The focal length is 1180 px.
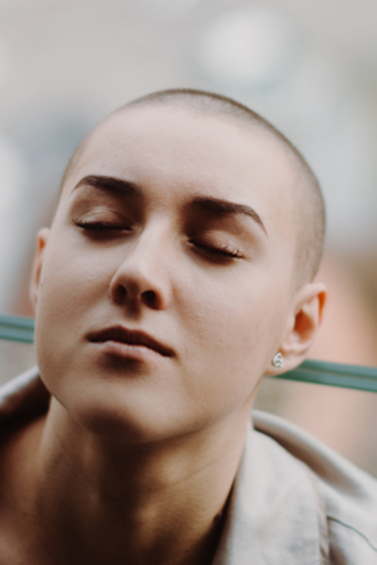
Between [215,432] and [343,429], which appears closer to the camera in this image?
[215,432]

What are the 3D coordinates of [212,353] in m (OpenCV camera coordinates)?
(0.02, 0.04, 0.73)

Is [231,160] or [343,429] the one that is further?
[343,429]

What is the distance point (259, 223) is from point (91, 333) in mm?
130

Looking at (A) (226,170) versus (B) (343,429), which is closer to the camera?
(A) (226,170)

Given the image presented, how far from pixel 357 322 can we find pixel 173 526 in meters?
11.0

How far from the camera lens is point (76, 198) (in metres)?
0.77

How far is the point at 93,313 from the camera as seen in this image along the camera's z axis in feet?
2.38

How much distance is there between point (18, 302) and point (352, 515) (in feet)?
37.6

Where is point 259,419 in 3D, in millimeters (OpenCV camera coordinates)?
(55, 105, 898)

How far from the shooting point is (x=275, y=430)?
2.93 feet

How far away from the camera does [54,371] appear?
0.73 meters

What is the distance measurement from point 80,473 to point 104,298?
13cm

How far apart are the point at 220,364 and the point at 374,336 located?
10840 millimetres

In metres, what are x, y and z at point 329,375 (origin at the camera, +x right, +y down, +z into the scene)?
(0.10, 0.07, 0.87)

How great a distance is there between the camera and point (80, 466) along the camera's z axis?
78 centimetres

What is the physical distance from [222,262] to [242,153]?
7 centimetres

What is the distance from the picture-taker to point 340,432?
0.99 m

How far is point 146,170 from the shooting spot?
75 centimetres

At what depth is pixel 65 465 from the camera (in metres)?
0.79

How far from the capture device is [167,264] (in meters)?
0.73
